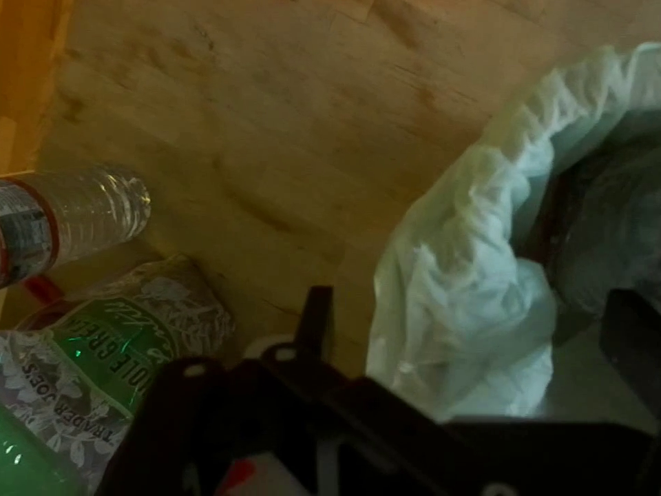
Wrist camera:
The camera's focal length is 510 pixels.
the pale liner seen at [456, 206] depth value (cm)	13.5
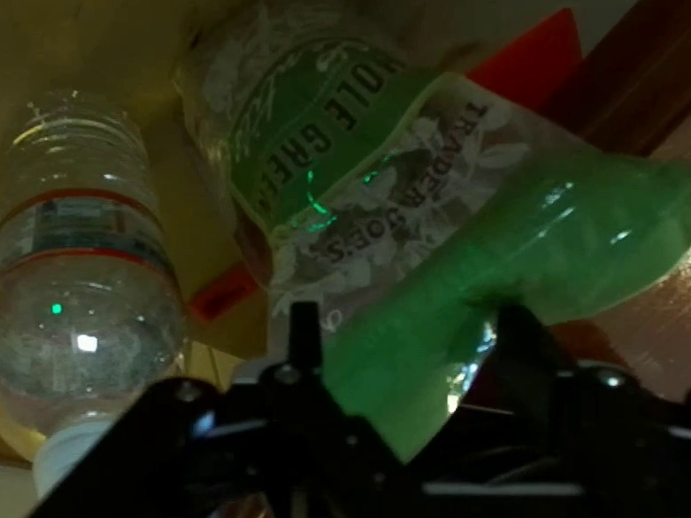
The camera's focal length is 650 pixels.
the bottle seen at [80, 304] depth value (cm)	17.3
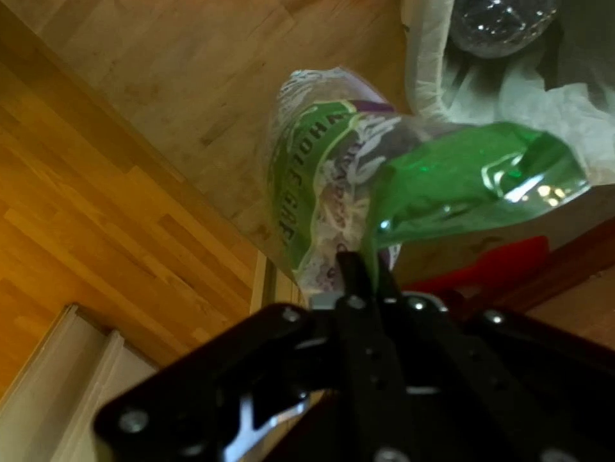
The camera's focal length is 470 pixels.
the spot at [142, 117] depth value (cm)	49.9
